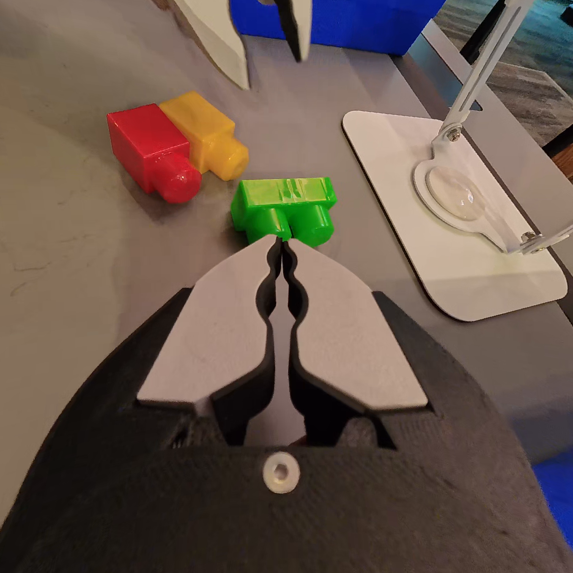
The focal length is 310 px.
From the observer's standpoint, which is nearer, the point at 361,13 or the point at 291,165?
the point at 291,165

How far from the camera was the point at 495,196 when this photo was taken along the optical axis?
30.9 centimetres

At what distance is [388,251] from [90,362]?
0.20 metres

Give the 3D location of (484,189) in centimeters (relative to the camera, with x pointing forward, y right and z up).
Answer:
(30.7, 20.0, 10.2)

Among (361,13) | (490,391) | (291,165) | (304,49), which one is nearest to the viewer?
(304,49)

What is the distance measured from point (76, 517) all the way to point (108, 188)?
0.18 metres

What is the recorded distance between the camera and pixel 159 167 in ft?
0.55

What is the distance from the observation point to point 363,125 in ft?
0.96

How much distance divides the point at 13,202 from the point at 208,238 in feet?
0.34

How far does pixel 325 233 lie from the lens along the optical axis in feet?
0.63

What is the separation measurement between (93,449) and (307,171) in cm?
23.0

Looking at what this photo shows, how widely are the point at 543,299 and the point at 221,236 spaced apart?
0.27 meters

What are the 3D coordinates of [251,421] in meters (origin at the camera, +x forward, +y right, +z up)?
(0.157, -0.018, -0.064)

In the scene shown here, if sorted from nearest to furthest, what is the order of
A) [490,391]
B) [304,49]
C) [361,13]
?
[304,49] < [490,391] < [361,13]

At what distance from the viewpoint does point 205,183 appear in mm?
206

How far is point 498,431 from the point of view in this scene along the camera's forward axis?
6.4 cm

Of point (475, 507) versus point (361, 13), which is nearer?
point (475, 507)

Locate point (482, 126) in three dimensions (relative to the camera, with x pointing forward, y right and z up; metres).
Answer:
(0.385, 0.255, 0.213)

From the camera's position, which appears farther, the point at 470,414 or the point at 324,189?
the point at 324,189

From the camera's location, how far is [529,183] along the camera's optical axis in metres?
0.36

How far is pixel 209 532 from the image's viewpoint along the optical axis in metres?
0.05

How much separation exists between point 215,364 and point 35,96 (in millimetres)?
241

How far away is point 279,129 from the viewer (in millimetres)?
254
